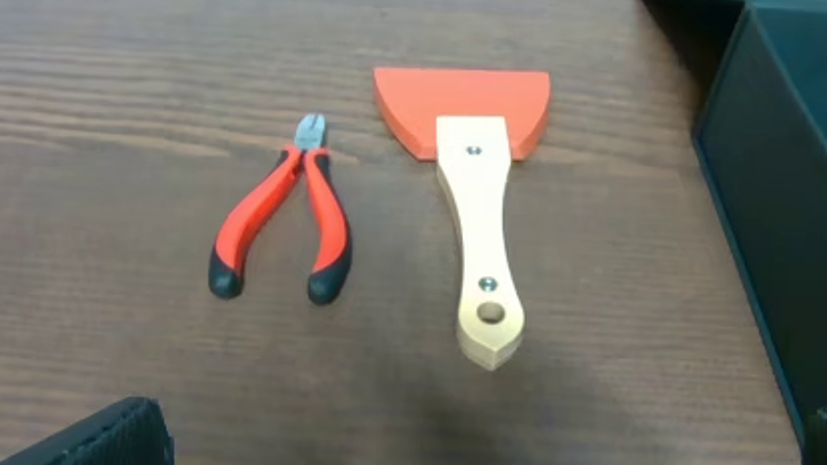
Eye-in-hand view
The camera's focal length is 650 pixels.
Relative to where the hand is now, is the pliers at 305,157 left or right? From what I can see, left.
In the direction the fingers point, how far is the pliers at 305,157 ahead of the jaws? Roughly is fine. Around 8 in to go.
